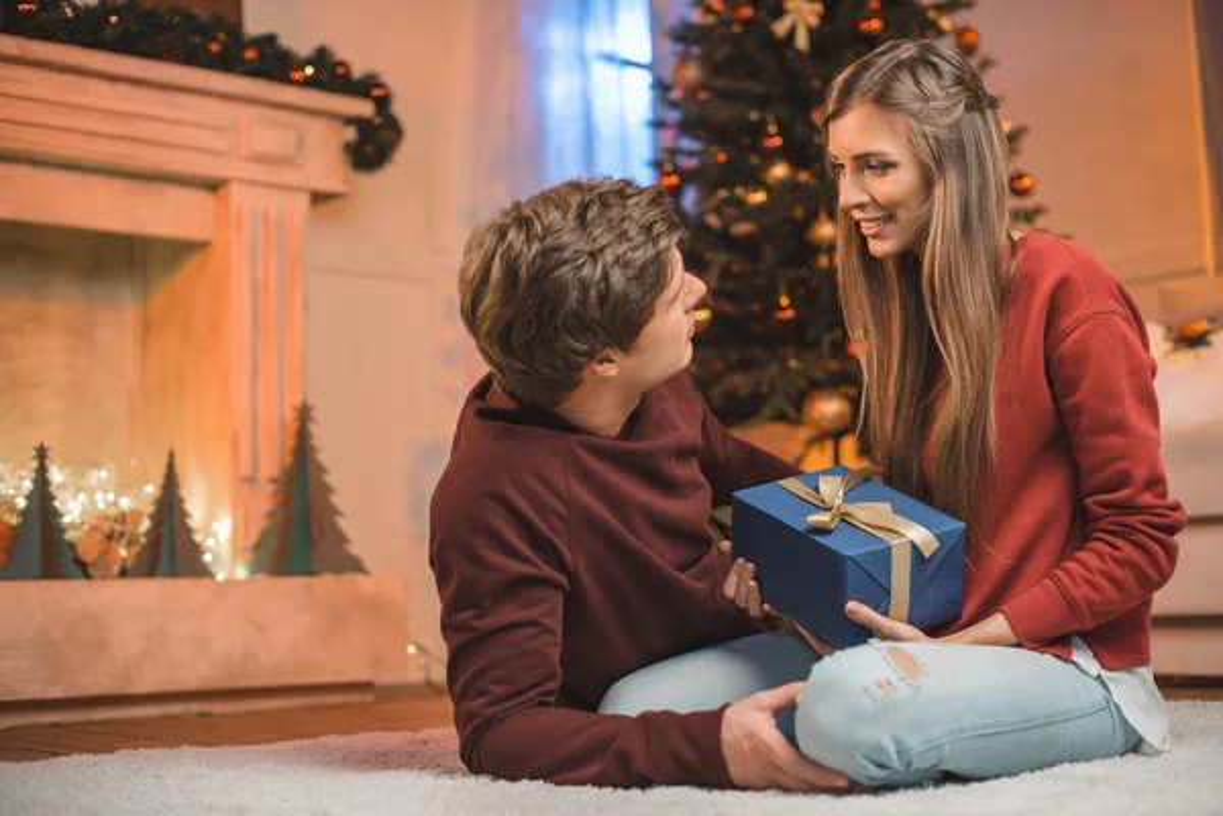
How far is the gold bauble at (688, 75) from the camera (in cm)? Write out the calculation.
Opposite edges: (688, 55), (688, 94)
Actual size: about 12.3 cm
Size in the image = 94 - 55 = 39 px
Focal length: about 1410 px
Distance = focal length * actual size / size in the image = 1410 * 12.3 / 39 = 444.7 cm
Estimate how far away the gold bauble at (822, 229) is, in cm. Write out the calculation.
Opposite edges: (833, 220), (812, 243)
Actual size: about 8.9 cm
Size in the image = sqrt((833 - 812)^2 + (243 - 220)^2) = 31 px
Distance = focal length * actual size / size in the image = 1410 * 8.9 / 31 = 404.8 cm
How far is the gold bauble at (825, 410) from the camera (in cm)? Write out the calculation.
Opposite edges: (802, 412), (854, 412)
Actual size: about 14.7 cm
Size in the image = 854 - 802 = 52 px
Distance = focal length * actual size / size in the image = 1410 * 14.7 / 52 = 398.6 cm
